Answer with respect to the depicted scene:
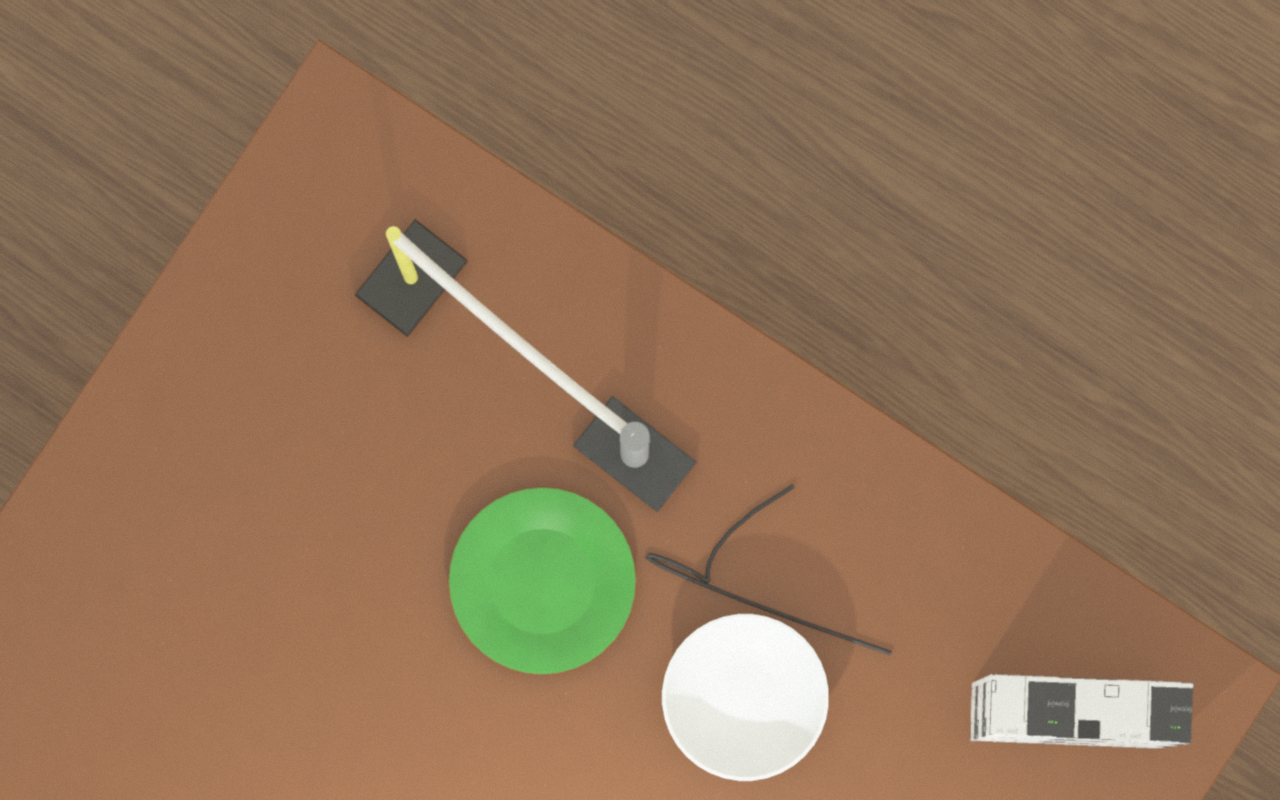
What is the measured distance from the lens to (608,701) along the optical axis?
531.2cm

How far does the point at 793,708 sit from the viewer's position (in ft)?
17.400

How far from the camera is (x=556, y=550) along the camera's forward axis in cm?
532.0

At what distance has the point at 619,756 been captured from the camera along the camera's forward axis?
5.307m

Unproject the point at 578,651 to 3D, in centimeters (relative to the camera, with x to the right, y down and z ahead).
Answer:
(-6.1, 25.1, 530.2)

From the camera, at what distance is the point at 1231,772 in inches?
244.67

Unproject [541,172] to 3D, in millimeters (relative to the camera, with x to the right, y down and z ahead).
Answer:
(-116, -268, 6271)

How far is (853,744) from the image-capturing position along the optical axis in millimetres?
5309

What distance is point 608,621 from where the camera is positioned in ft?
17.406

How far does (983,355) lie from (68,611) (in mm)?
1377

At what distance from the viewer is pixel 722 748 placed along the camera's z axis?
529.7cm

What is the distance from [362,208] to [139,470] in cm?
34.6

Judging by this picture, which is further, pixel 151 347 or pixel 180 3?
pixel 180 3

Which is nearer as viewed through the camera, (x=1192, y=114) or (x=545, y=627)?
(x=545, y=627)

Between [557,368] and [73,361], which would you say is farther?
[73,361]

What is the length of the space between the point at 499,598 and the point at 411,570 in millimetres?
93

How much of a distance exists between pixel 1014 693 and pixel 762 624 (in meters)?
0.355
